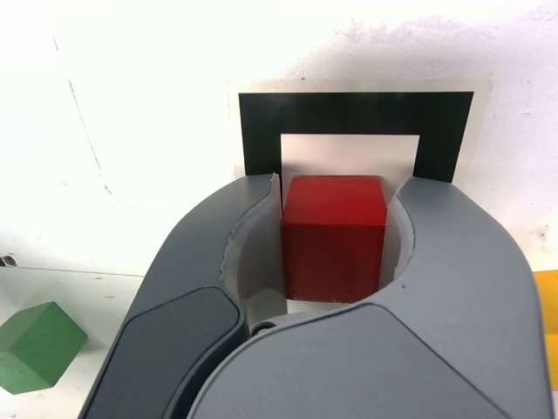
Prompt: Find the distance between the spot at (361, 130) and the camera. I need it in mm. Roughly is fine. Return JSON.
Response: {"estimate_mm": 151}

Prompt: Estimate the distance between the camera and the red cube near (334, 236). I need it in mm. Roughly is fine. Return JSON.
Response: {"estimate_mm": 122}

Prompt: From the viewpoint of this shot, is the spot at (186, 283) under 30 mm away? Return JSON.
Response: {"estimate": false}

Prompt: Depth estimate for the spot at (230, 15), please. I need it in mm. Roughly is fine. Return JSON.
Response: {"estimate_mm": 134}

